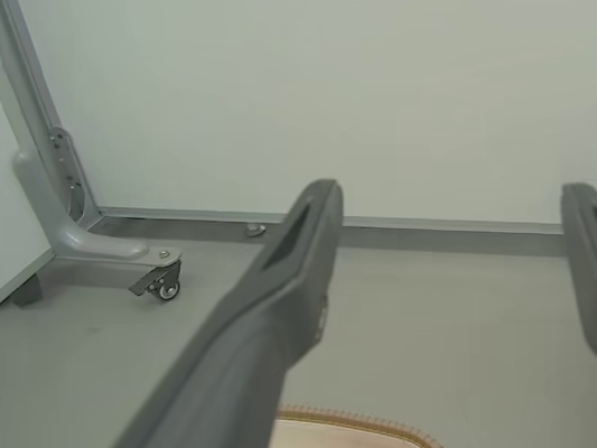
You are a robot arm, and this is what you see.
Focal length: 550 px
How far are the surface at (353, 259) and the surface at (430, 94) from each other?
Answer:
312 mm.
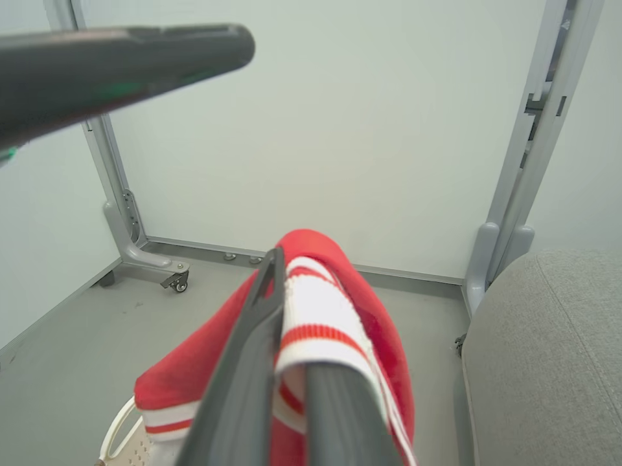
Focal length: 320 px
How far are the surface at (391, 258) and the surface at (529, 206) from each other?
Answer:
292 mm.
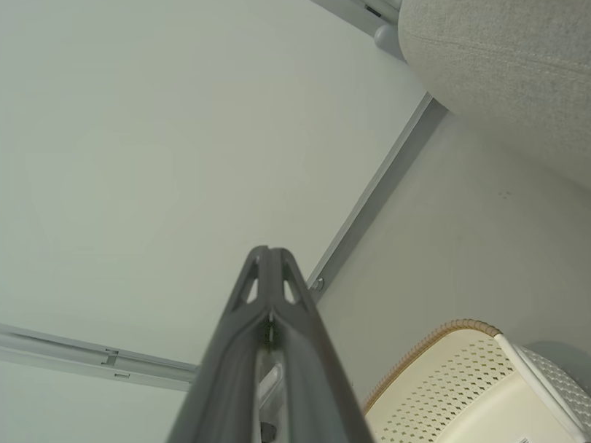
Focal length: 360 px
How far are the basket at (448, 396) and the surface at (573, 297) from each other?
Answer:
199 mm.
